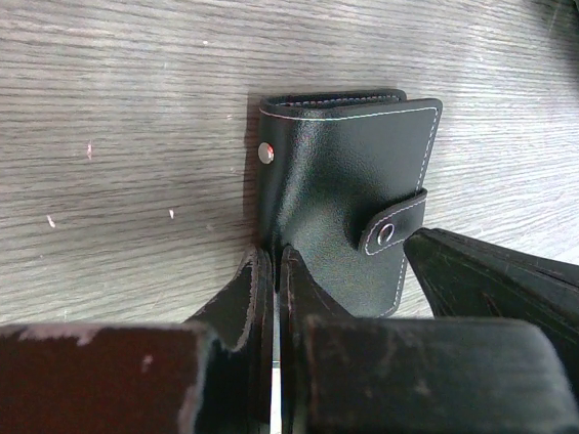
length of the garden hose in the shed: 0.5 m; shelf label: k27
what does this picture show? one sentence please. a black snap-closed wallet or card holder on a wood-grain surface, with dark gripper parts in front of it.
Which is nearest the camera out of the card holder at (348, 188) and the surface at (120, 224)? the surface at (120, 224)
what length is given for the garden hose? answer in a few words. 0.5 m
How far into the scene is the surface at (500, 46), counting from the camera? 19.4 centimeters
I'm checking: the surface at (245, 126) further than 9 centimeters from the camera? (Y/N) Y
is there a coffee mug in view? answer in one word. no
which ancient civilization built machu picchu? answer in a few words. the inca
In terms of depth, which comes first from the camera: the table at (108, 86) or the surface at (454, 287)? the table at (108, 86)
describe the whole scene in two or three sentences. a black leather-look wallet or card holder with pale stitching and a snap tab lies on a greyish wood-grain surface. dark gripper fingers reach in from the bottom and right of the frame, close to the wallet.
